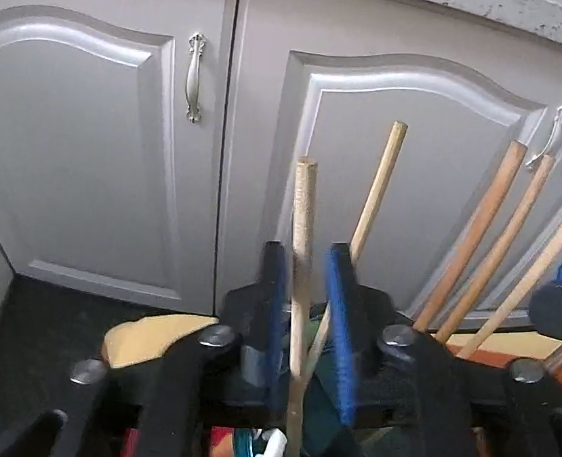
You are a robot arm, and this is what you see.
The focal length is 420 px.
Of the two, pixel [527, 175] and the pale wooden handle seen at [304, 230], which one is farther back? Answer: Pixel [527, 175]
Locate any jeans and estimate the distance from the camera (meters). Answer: I don't see the jeans anywhere in the frame.
Do you think pixel [375, 201] or pixel [523, 87] is closer to the camera? Answer: Pixel [375, 201]
